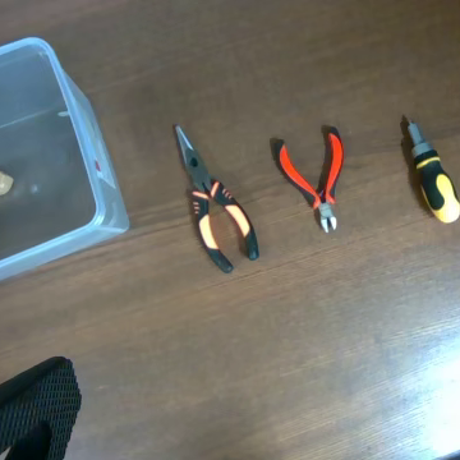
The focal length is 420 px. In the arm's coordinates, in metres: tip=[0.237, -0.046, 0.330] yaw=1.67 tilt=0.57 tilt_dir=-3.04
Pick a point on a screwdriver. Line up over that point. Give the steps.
Screwdriver: at (437, 184)
Spot straight below the gripper: (277, 309)
Gap right in the picture ≈ 0.163 m
Gap up in the picture ≈ 0.127 m
Picture right, in the arm's axes = (cos(yaw), sin(yaw)) = (cos(1.67), sin(1.67)) = (-0.099, 0.995)
Picture up, in the arm's axes = (-sin(yaw), cos(yaw)) = (-0.995, -0.099)
Move = gap right * picture right + gap up * picture up = 0.163 * (-0.099, 0.995) + 0.127 * (-0.995, -0.099) = (-0.143, 0.150) m
Goal = tip + move = (0.237, -0.046) + (-0.143, 0.150) = (0.094, 0.104) m
Distance to move = sqrt((-0.143)^2 + 0.150^2) = 0.207 m
Lined up already (within 0.02 m)? 0.207 >= 0.02, so no
